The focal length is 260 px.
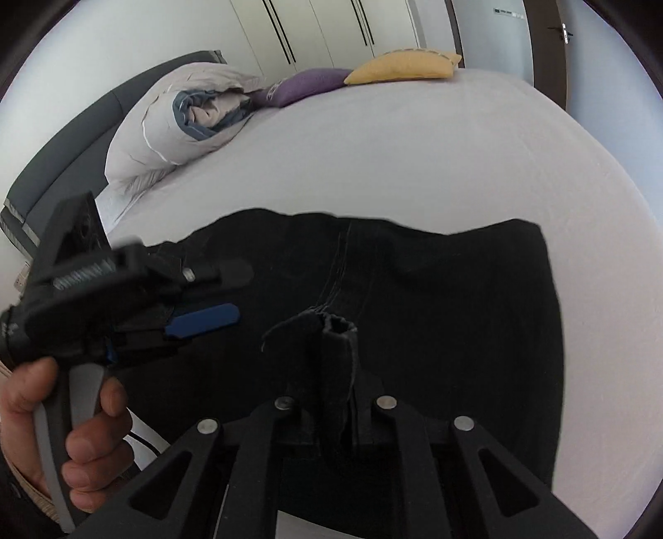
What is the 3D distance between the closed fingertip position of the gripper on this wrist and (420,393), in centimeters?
6.8

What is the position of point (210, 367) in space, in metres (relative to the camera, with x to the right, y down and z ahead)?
(-0.109, 0.070, 0.203)

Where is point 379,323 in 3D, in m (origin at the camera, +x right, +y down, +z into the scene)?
(0.035, 0.025, 0.183)

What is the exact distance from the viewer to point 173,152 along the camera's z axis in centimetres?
63.0

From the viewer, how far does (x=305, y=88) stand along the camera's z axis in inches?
32.71

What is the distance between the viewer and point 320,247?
0.24 meters

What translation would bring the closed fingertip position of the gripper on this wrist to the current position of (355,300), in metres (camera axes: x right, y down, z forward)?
(0.017, -0.028, 0.069)

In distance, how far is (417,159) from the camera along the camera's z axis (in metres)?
0.33

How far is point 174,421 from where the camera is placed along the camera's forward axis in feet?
0.61

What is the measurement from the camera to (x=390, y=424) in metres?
0.07

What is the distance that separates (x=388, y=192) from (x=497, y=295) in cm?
19.2

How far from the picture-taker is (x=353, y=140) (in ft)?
1.39

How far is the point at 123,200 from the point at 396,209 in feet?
3.65

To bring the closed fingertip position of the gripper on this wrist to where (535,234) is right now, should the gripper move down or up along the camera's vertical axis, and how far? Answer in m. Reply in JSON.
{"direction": "up", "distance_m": 0.090}

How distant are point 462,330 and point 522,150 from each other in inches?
14.38

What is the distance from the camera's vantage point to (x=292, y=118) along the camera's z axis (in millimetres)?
665

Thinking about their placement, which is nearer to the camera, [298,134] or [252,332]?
[252,332]

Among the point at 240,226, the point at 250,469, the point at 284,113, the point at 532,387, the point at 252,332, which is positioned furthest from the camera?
the point at 284,113

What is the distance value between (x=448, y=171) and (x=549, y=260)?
0.19 meters

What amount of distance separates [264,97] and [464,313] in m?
1.28

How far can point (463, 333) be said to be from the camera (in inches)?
6.18

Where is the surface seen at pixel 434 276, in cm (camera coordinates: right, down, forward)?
(7.7, -1.0, 18.1)

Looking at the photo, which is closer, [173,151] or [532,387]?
[532,387]

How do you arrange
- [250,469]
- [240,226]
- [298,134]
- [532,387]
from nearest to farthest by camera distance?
[250,469]
[532,387]
[240,226]
[298,134]

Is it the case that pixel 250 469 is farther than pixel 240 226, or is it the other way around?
pixel 240 226

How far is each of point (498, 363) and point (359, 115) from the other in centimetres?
61.1

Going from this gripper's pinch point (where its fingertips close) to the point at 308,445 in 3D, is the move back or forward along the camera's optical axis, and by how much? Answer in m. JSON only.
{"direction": "back", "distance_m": 0.059}
